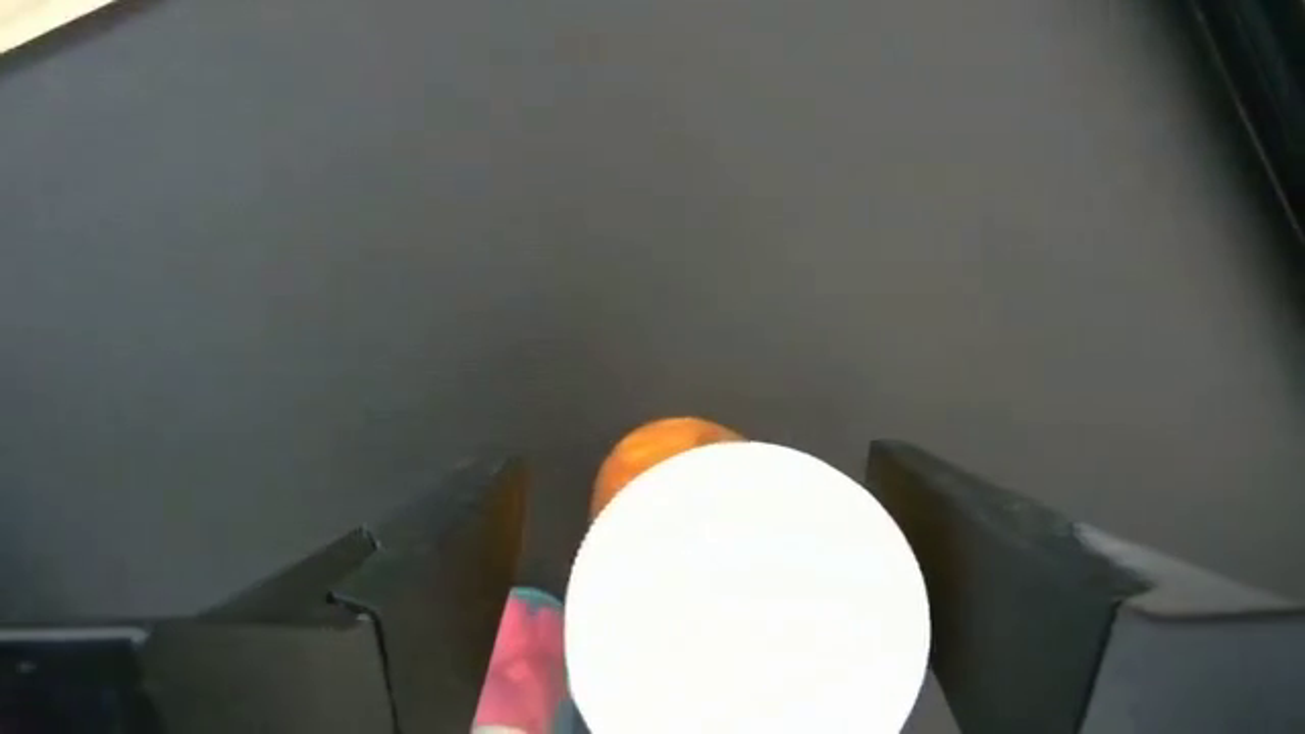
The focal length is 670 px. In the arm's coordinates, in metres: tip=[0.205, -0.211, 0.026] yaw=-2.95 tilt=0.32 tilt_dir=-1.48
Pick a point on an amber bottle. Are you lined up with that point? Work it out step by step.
Amber bottle: pixel (747, 588)
Going straight down, the gripper lands at: (712, 476)
Error right in the image ≈ 0.000 m
Error up in the image ≈ -0.008 m
Image right, in the arm's axes = (cos(yaw), sin(yaw)) = (cos(-2.95), sin(-2.95)) = (-0.982, -0.190)
Image up, in the arm's axes = (-sin(yaw), cos(yaw)) = (0.190, -0.982)
Move = error right × image right + error up × image up = 0.000 × (-0.982, -0.190) + (-0.008) × (0.190, -0.982) = (-0.002, 0.008) m
Goal = tip + move = (0.205, -0.211) + (-0.002, 0.008) = (0.203, -0.203) m
Length of the move = √((-0.002)² + 0.008²) = 0.008 m
Lined up (within 0.02 m)? 0.008 < 0.02, so yes
